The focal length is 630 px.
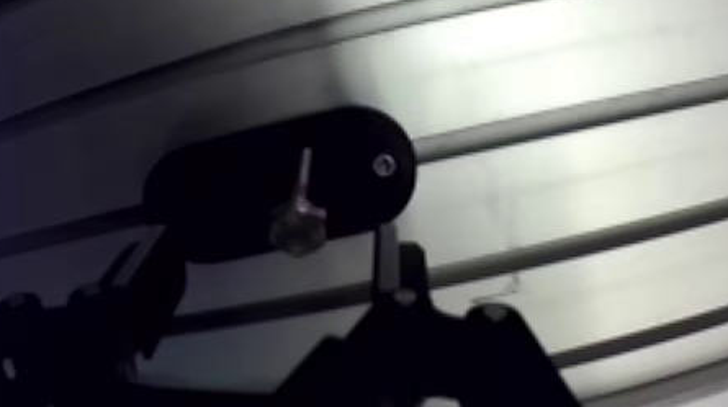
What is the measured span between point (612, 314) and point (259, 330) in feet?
0.48

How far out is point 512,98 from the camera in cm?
21.8

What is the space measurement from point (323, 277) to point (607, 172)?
0.382 feet

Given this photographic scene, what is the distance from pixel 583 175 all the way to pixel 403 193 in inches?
2.70

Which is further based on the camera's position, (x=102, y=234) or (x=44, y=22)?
(x=102, y=234)

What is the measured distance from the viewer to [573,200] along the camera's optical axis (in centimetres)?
22.8

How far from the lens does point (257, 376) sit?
258 millimetres

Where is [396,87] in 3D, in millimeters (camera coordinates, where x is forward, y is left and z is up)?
(220, -12, 41)

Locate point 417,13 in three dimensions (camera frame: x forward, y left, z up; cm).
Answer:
(21.7, -1.9, 6.8)

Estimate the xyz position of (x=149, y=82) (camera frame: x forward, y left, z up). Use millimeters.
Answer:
(229, 83, 46)

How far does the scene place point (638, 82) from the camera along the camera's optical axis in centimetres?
21.3

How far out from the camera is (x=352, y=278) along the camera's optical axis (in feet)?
0.80

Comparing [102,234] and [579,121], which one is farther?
[102,234]

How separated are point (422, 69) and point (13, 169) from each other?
0.18 m

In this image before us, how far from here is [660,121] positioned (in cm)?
21.7

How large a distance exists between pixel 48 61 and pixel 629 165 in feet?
0.76

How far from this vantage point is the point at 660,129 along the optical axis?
0.22 m

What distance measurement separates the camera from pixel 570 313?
241 millimetres

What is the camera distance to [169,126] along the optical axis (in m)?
0.23

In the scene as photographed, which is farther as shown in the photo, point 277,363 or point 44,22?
point 277,363

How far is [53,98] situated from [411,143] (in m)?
0.14
